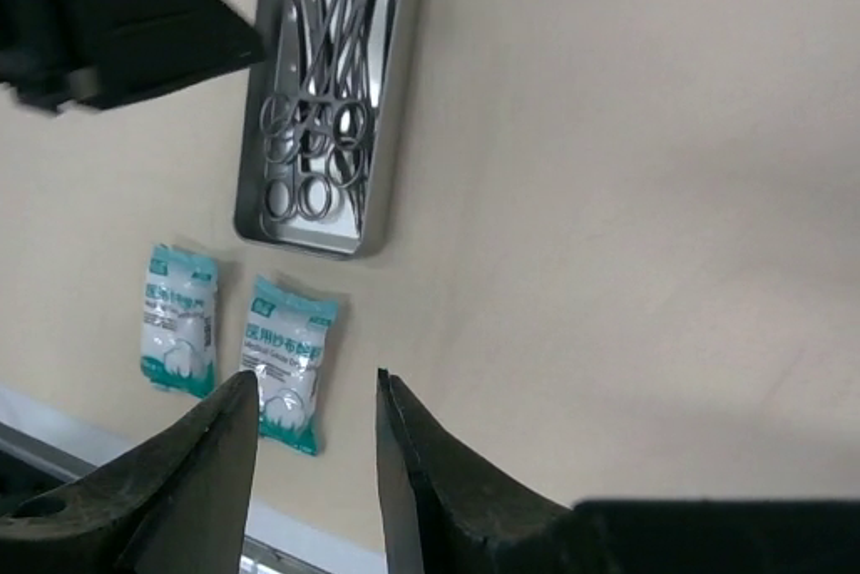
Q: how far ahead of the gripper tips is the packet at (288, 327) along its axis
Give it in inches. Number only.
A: 6.2
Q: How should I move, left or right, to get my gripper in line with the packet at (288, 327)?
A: left
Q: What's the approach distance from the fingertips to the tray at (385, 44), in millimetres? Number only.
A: 258
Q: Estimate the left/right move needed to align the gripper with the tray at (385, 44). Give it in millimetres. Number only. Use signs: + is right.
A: 29
